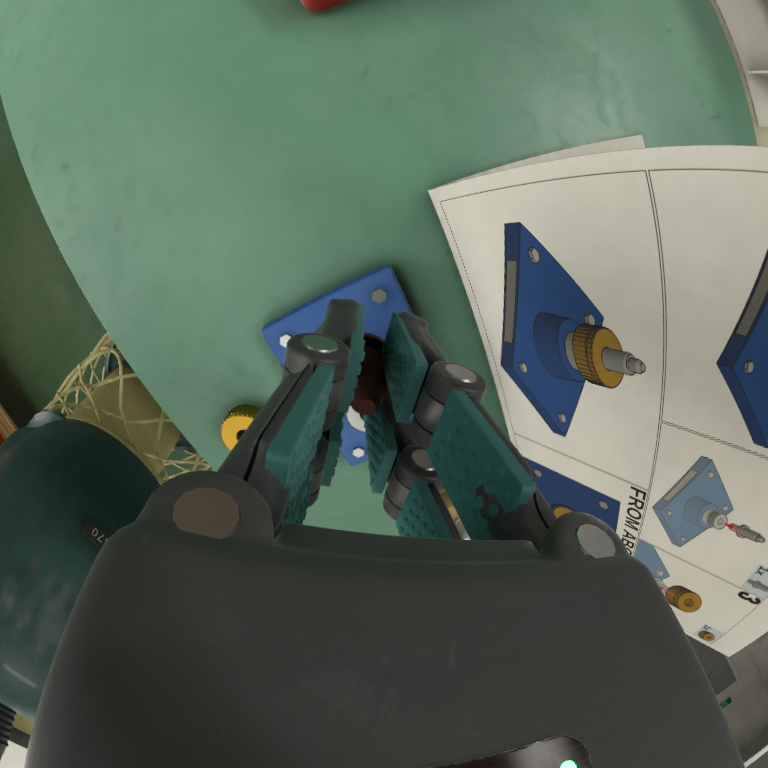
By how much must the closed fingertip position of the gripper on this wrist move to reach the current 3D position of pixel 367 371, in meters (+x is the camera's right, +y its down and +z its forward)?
(0.001, -0.005, -0.008)

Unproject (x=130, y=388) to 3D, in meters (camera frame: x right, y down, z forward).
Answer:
(-0.695, 0.012, 0.812)

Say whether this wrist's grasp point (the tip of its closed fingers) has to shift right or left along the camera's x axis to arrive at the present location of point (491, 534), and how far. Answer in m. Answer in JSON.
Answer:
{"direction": "right", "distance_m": 0.028}

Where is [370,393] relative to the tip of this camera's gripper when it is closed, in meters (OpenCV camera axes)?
(0.003, 0.002, -0.013)

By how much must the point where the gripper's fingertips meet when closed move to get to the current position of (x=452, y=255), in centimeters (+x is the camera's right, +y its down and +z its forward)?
(5.4, -8.9, 10.4)

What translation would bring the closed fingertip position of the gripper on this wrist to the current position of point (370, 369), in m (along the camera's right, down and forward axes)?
(0.002, -0.006, -0.006)

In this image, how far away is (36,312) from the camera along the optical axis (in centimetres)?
93.9

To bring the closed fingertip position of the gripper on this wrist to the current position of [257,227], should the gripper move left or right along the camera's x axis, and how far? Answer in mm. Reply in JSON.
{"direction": "left", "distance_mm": 77}

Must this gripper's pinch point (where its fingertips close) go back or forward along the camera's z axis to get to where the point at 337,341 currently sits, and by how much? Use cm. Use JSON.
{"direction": "back", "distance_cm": 3.9}

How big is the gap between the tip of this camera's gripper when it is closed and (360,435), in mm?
161

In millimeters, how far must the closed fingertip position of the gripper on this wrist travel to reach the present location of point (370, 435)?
20

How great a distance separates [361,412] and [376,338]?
0.036 metres

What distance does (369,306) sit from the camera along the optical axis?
23.3cm

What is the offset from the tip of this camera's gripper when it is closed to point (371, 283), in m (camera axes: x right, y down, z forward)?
(-0.001, -0.066, 0.096)

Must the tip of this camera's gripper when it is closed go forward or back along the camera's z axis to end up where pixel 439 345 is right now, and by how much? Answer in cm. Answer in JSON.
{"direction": "forward", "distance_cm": 13.7}

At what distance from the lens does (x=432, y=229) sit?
0.223m

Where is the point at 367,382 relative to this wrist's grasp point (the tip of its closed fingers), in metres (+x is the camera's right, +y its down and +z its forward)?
(0.001, -0.001, -0.008)

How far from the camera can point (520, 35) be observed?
0.151m
